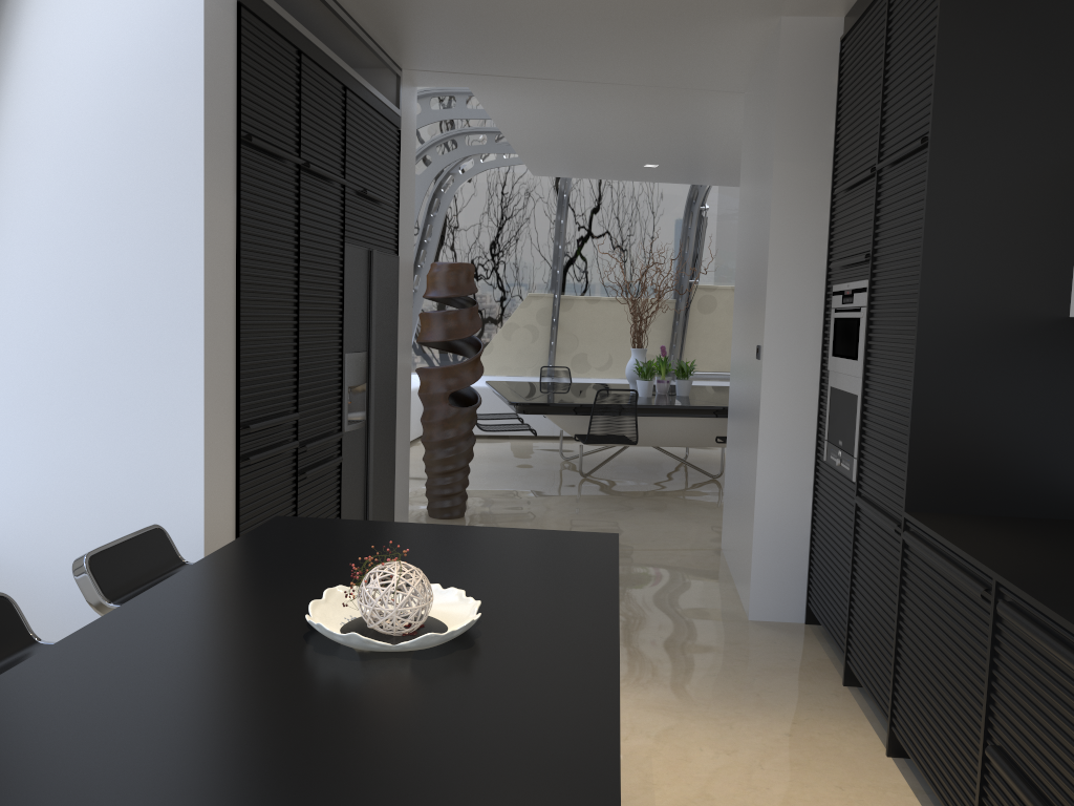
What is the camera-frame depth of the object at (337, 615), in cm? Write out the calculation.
Opposite edges: (306, 618), (480, 615)
Real span parallel to the image plane ≈ 33.5 cm
Span in pixels = √((480 - 306)² + (618 - 615)²) = 174 px
Focal length ≈ 930 px
Depth = focal length · real span / span in pixels = 930 · 33.5 / 174 = 179.1 cm
